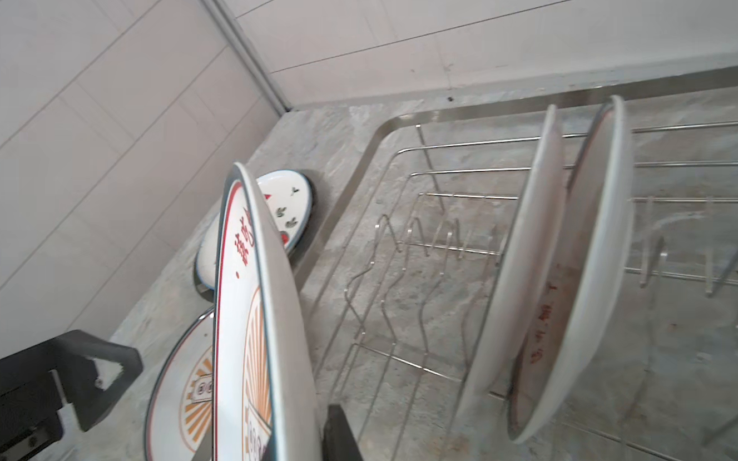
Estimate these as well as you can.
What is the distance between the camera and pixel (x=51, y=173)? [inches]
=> Somewhere near 20.8 inches.
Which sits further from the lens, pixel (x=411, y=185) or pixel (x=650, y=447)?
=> Pixel (x=411, y=185) is farther.
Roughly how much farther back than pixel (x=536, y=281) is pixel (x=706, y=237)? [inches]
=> Pixel (x=706, y=237) sits 5.1 inches further back.
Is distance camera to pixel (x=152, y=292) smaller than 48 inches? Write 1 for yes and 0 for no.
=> 1
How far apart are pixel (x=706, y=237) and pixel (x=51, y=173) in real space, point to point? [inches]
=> It's about 31.2 inches.
